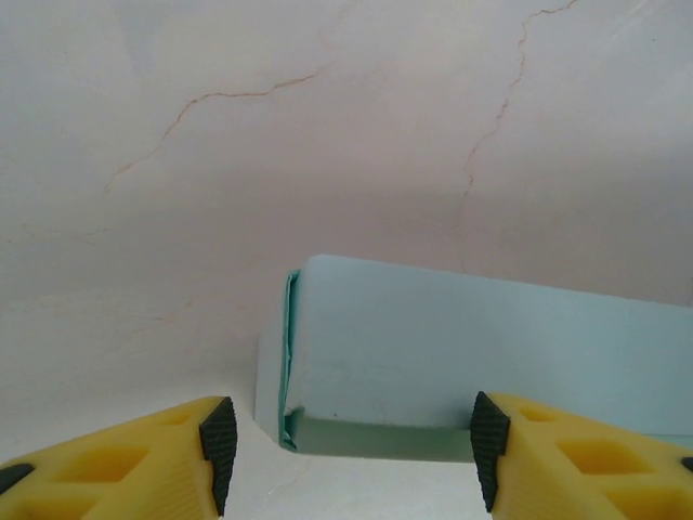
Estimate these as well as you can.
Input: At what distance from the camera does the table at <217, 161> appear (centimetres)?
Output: approx. 21.1 centimetres
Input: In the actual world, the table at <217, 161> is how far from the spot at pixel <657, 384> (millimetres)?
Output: approx. 194 millimetres
